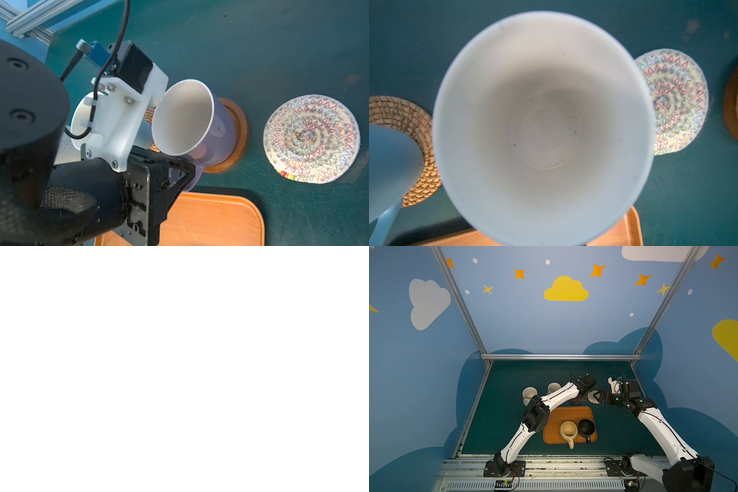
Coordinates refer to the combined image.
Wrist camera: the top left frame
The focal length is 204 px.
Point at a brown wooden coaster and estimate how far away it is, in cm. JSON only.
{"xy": [241, 134], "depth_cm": 28.7}
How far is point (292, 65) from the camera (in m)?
0.28
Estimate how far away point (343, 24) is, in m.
0.26
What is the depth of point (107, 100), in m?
0.16
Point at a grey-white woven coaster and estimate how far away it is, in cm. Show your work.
Pixel: (311, 138)
Endpoints: (305, 182), (318, 95)
Apparent span = √((318 - 305)² + (182 - 95)²) = 88 px
True span ≈ 10.3 cm
Distance = focal length × true span / apparent span = 204 × 10.3 / 88 = 23.9 cm
